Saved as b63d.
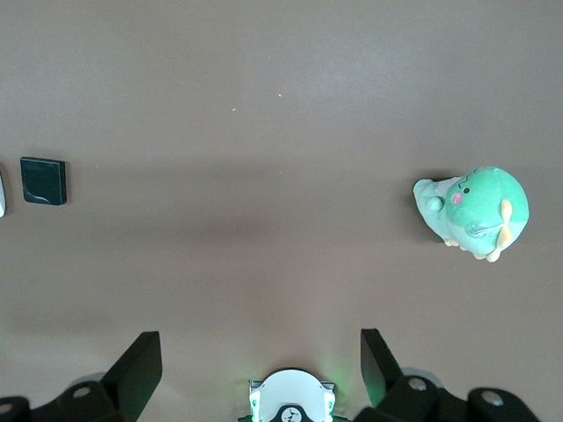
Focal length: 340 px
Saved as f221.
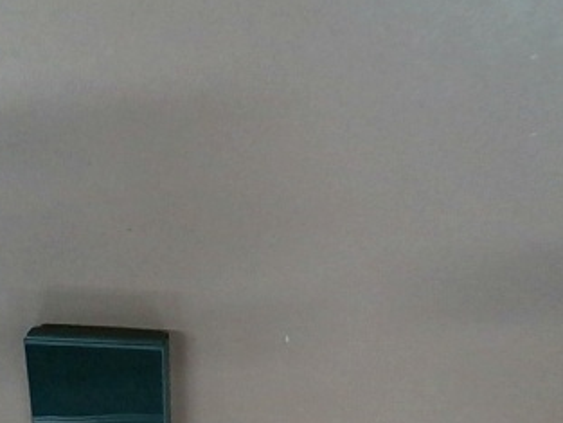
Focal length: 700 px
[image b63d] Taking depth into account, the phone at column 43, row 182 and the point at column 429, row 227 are 71.7 cm apart.
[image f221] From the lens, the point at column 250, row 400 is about 35.4 cm away.
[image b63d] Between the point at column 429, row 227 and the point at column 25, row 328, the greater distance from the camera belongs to the point at column 25, row 328.
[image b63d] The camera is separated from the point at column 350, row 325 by 69.9 cm.
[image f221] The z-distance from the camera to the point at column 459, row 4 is 30.7 cm.
